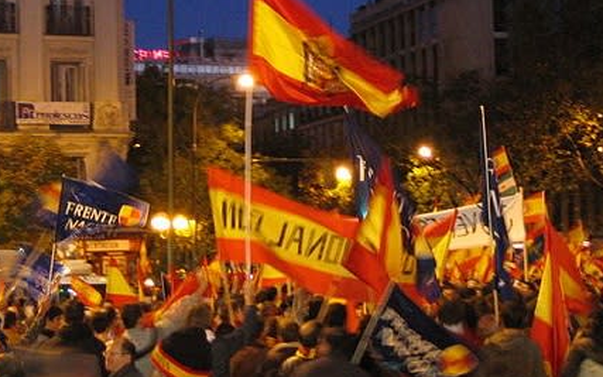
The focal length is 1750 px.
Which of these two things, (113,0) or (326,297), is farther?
(113,0)

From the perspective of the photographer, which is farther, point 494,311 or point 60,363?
point 494,311

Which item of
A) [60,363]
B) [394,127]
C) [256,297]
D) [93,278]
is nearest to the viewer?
[60,363]

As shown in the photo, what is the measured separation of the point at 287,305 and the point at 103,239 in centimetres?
2106

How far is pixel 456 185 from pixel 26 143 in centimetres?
1818

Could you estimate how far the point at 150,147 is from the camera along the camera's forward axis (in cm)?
6338

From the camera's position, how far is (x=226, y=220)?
591 inches

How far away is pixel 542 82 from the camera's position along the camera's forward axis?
49.4 metres

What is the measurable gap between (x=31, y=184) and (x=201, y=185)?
8004 mm

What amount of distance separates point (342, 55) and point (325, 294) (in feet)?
7.04

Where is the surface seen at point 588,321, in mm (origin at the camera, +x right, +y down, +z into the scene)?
(1967, 911, 12018)

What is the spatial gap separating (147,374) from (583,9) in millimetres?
38953

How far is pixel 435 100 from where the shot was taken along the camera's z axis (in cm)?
6325

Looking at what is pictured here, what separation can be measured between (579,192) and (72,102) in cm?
2476

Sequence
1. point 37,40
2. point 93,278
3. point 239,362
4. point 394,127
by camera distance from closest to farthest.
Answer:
point 239,362, point 93,278, point 37,40, point 394,127

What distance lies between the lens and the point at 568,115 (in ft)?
154

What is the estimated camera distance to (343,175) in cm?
5238

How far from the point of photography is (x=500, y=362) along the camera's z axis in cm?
1192

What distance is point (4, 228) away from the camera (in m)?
44.7

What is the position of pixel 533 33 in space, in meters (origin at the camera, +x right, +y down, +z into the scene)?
(6.71, -4.50, 50.75)

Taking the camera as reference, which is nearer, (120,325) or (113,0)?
(120,325)

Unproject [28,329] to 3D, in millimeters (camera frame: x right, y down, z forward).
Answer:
(-2525, 1308, 16218)

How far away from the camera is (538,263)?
28.1 meters
